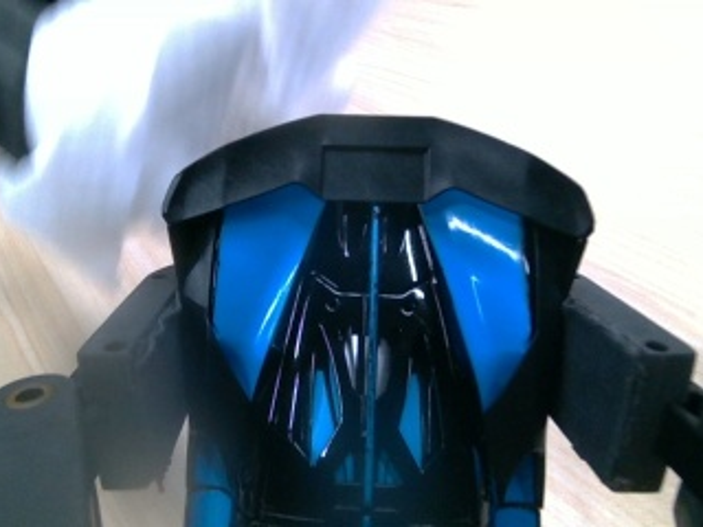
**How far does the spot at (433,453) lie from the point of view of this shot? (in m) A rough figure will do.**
0.08 m

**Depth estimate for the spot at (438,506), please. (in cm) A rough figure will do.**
8 cm

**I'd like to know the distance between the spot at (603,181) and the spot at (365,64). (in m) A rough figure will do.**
0.19 m

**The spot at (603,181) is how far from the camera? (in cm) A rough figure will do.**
24 cm

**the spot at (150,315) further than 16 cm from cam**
no

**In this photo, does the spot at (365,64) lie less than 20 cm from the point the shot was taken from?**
no

